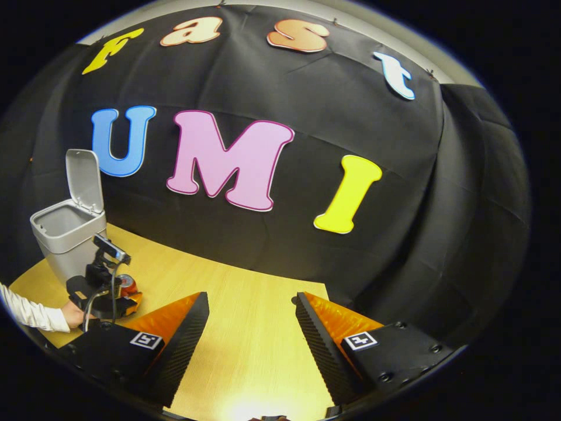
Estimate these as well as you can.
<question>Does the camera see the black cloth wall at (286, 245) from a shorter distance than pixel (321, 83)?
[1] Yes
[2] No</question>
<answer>[2] No</answer>
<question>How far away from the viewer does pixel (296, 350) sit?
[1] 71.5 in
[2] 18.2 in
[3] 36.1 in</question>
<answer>[2] 18.2 in</answer>
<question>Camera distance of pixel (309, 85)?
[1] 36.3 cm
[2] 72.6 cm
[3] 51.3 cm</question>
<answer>[3] 51.3 cm</answer>
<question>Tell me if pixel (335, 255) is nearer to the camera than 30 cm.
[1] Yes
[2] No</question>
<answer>[2] No</answer>
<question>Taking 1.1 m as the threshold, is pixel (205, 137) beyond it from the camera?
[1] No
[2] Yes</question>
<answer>[1] No</answer>
